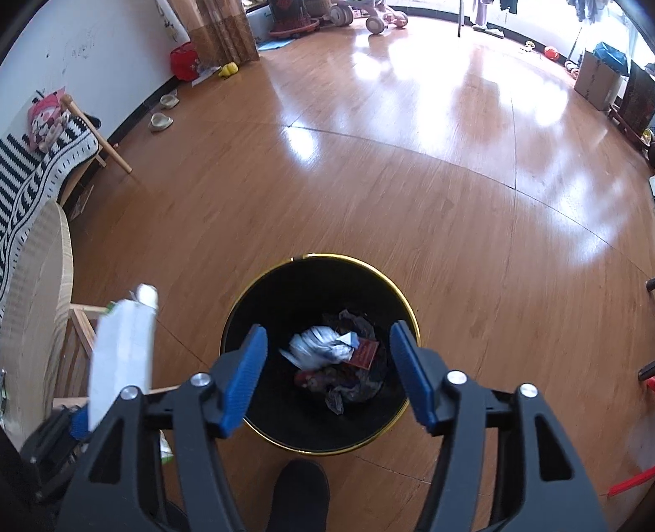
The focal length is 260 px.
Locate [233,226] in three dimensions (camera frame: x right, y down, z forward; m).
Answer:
(-0.272, -0.114, 0.710)

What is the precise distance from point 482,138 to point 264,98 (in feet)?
3.166

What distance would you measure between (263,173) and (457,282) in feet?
2.138

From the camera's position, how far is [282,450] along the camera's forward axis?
455mm

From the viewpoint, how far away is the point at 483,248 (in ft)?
1.824

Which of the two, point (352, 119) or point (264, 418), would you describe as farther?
point (352, 119)

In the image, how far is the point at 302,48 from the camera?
1293mm

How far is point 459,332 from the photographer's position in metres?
0.493

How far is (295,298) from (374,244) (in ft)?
0.920

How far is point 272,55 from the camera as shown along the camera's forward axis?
51.90 inches

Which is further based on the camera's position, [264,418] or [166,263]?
[166,263]

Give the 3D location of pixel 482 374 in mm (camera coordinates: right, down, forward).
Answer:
(331, 233, 445)

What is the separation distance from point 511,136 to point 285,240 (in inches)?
35.61

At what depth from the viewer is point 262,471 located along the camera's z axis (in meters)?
0.438

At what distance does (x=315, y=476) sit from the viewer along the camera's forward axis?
1.290ft

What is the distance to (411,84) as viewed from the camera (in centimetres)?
89.5

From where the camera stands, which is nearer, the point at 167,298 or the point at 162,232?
the point at 167,298
